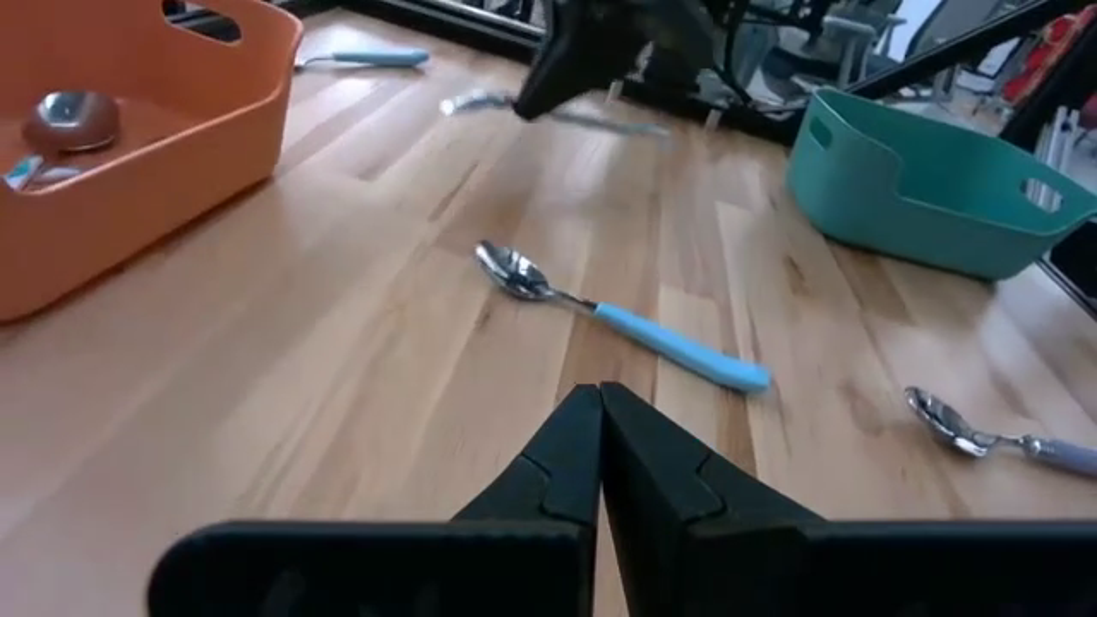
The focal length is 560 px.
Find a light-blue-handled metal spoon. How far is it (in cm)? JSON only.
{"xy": [511, 271], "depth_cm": 27.7}
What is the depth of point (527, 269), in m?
0.282
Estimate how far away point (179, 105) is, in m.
0.318
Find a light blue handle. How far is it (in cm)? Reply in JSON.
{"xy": [717, 367], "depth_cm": 26.0}
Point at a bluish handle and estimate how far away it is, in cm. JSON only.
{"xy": [405, 59], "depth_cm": 49.2}
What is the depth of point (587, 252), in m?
0.328
